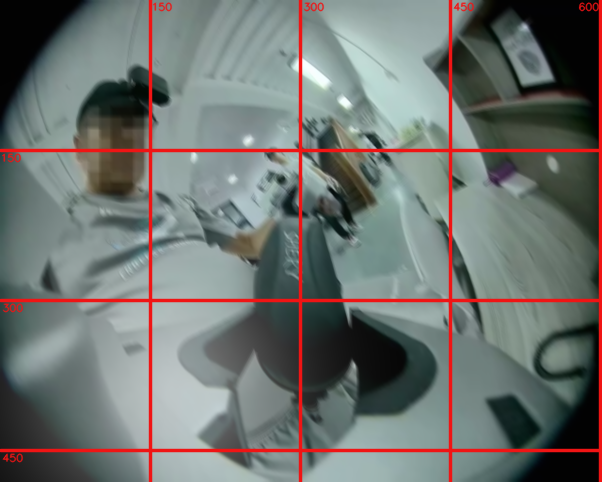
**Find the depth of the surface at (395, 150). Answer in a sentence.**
The surface at (395, 150) lies at roughly 0.898 m from the camera.

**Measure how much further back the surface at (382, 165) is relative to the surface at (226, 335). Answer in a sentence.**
Relative to the surface at (226, 335), the surface at (382, 165) is further back by 3.645 m.

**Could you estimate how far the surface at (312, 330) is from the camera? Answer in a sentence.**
The range from the camera to the surface at (312, 330) is 0.084 m.

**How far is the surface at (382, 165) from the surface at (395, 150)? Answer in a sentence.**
Measured in 3D, the distance from the surface at (382, 165) to the surface at (395, 150) is 3.643 m.

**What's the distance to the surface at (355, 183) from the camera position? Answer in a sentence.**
The surface at (355, 183) is at a depth of 2.589 m.

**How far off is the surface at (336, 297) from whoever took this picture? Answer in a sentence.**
The z-distance from the camera to the surface at (336, 297) is 0.098 m.

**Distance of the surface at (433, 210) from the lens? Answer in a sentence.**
The surface at (433, 210) appears at a camera distance of 1.017 m.

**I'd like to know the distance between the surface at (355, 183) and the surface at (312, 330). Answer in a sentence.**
Measured point to point, the surface at (355, 183) and the surface at (312, 330) are 2.953 m apart.

